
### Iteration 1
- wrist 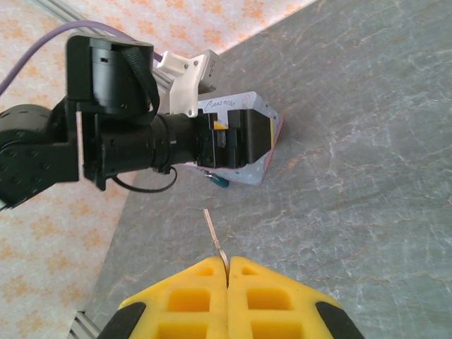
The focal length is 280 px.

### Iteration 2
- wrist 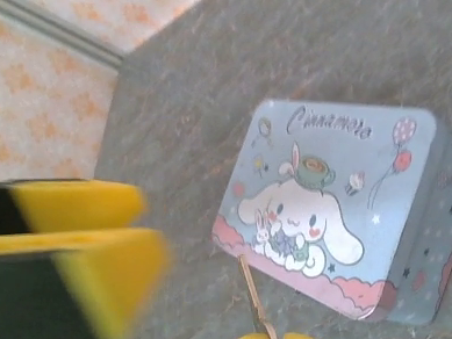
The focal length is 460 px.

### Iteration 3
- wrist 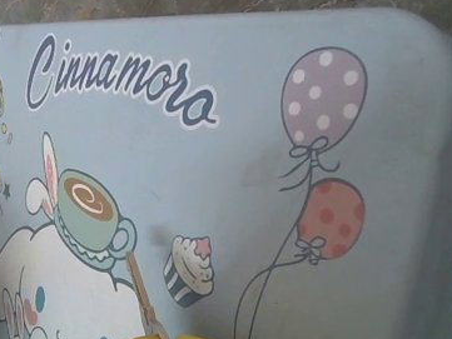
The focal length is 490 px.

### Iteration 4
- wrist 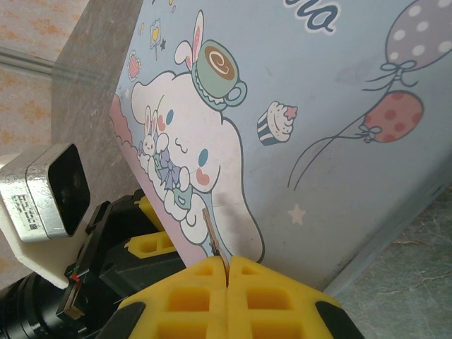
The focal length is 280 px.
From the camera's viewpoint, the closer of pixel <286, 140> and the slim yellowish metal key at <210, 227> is pixel <286, 140>.
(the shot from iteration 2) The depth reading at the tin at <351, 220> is 272 millimetres.
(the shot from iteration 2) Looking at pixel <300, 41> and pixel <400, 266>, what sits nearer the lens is pixel <400, 266>.
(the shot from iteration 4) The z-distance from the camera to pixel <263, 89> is 98 millimetres.
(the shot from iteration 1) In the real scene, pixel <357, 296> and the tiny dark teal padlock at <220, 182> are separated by 273 millimetres, point to point.
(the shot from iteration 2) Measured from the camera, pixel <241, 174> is 375 millimetres away.
